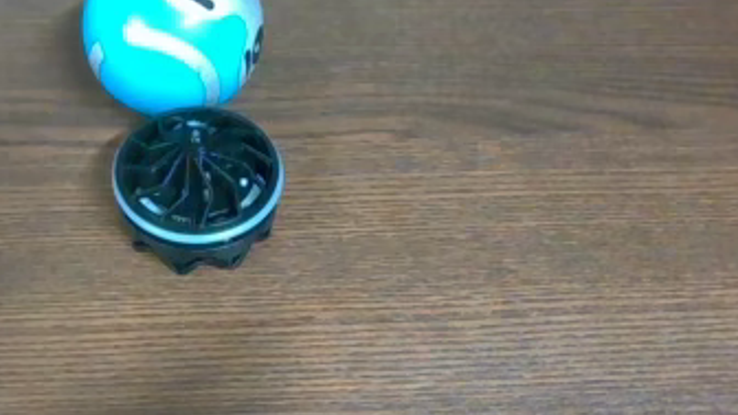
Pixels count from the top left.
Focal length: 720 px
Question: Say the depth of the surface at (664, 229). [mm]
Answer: ~260 millimetres

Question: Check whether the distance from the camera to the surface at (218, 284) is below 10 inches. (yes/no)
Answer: yes

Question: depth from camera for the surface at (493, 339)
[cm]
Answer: ~22.5 centimetres

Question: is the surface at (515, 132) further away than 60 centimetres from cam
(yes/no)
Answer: no

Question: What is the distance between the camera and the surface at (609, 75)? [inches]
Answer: ~11.9 inches

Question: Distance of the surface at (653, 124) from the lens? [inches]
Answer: ~11.4 inches

